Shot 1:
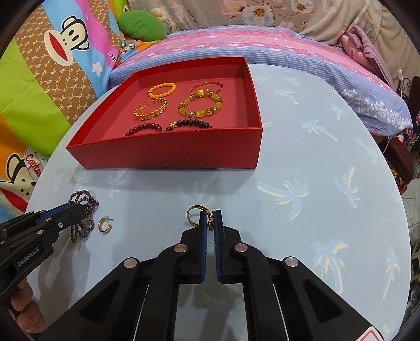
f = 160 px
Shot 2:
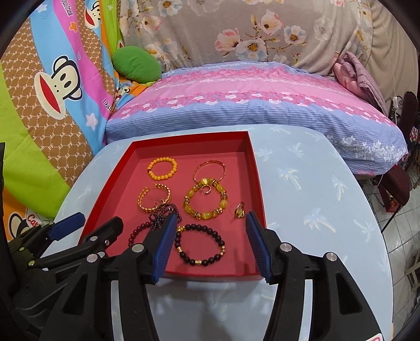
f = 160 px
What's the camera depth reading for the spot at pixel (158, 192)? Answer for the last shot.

27.1 cm

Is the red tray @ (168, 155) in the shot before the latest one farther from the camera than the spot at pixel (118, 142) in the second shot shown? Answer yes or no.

No

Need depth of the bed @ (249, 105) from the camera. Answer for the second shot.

41.4 cm

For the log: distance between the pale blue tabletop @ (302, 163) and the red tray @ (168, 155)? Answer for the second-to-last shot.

13.8 cm

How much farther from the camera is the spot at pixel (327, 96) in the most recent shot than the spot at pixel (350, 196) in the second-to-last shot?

37.2 cm

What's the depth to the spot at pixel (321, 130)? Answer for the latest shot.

38.8 cm

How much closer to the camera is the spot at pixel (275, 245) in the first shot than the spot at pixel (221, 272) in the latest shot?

5.4 cm

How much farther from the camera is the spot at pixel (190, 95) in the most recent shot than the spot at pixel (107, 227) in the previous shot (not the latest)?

39.8 cm

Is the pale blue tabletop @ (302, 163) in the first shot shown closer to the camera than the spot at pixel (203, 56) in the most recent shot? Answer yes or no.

Yes

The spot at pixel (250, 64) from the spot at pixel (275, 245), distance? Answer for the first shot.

42.6 cm

